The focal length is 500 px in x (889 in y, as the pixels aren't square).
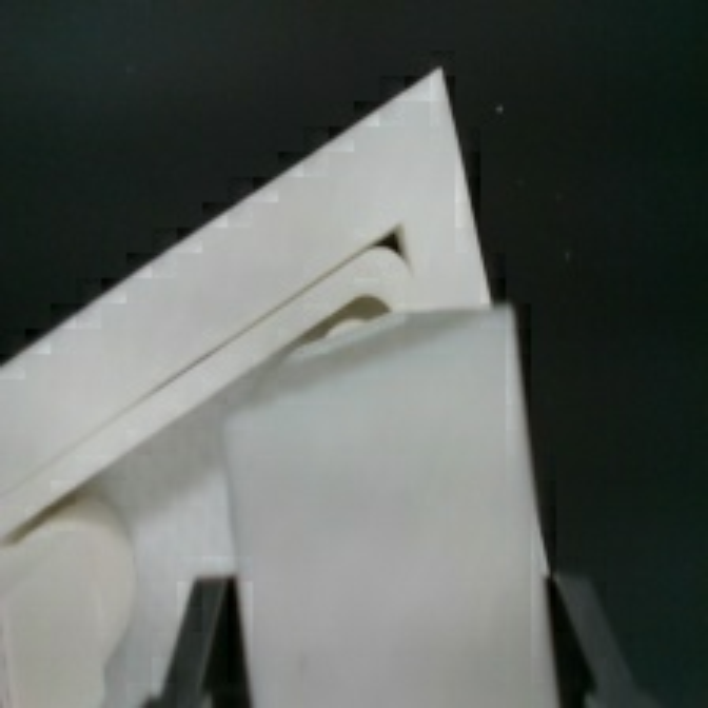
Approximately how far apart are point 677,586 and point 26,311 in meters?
0.25

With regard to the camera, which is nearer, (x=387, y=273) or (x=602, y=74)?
(x=387, y=273)

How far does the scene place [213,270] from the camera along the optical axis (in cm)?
15.5

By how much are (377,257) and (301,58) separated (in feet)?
0.19

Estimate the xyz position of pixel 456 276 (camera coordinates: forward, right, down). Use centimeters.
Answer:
(15.6, 3.0, -1.3)

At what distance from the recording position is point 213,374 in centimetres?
15.5

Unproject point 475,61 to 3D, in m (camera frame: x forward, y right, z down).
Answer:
(0.182, 0.042, -0.059)

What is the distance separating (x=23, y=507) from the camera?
6.12 inches

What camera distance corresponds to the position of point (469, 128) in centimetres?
18.3

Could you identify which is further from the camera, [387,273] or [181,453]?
[181,453]

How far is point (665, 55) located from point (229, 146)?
160 mm

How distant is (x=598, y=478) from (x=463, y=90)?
0.314 ft

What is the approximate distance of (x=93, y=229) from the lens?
18.3cm

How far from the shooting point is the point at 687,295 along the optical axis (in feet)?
0.61

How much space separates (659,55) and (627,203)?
0.105ft

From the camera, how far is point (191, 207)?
0.18 meters

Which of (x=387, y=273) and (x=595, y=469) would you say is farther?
(x=595, y=469)

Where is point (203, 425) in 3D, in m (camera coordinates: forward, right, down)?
(0.181, -0.056, 0.016)

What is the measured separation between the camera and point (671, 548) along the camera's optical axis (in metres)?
0.19

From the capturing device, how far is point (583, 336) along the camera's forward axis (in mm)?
185

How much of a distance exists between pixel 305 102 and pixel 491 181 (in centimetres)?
7.0
